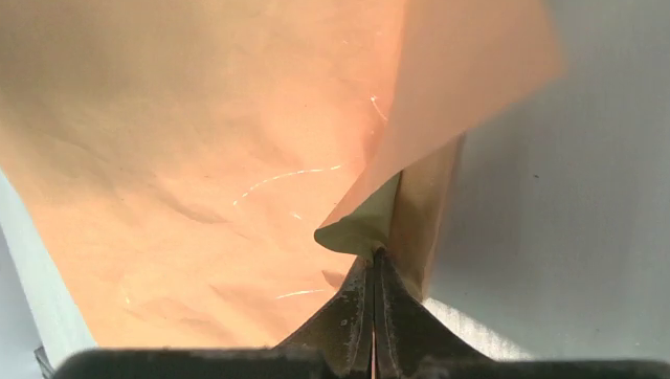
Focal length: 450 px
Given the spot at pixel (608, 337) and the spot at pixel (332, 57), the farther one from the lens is the spot at pixel (332, 57).
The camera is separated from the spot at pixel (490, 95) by 108 millimetres.
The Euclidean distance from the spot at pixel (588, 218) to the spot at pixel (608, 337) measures 31 millimetres.
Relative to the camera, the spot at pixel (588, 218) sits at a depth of 100 millimetres.
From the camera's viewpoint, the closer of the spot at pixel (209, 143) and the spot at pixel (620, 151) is the spot at pixel (620, 151).
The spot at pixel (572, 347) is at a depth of 110 millimetres.
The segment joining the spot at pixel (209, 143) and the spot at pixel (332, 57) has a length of 69 millimetres.
